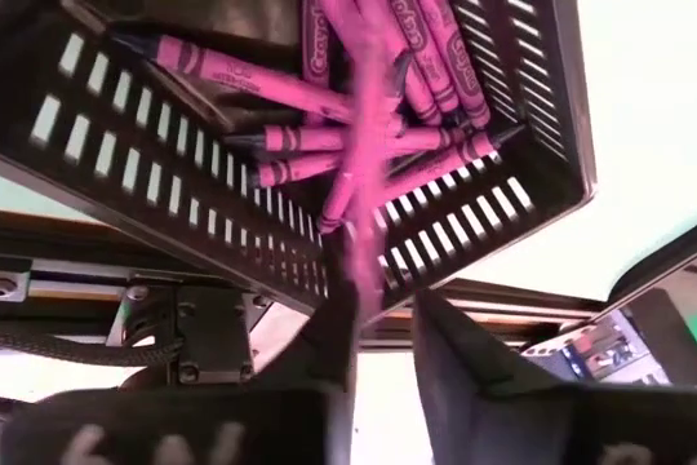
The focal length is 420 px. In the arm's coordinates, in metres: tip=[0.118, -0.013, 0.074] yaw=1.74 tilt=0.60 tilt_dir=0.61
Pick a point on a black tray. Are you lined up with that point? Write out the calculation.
Black tray: pixel (318, 156)
Going straight down, the gripper lands at: (318, 125)
Error right in the picture ≈ -0.002 m
Error up in the picture ≈ -0.015 m
Picture right, in the arm's axes = (cos(yaw), sin(yaw)) = (cos(1.74), sin(1.74)) = (-0.168, 0.986)
Picture up, in the arm's axes = (-sin(yaw), cos(yaw)) = (-0.986, -0.168)
Move = error right · picture right + error up · picture up = -0.002 · (-0.168, 0.986) + (-0.015) · (-0.986, -0.168) = (0.015, 0.001) m
New position = tip + move = (0.118, -0.013) + (0.015, 0.001) = (0.133, -0.012) m
Distance to move = √(0.015² + 0.001²) = 0.015 m
Lined up (within 0.02 m)? 0.015 < 0.02, so yes
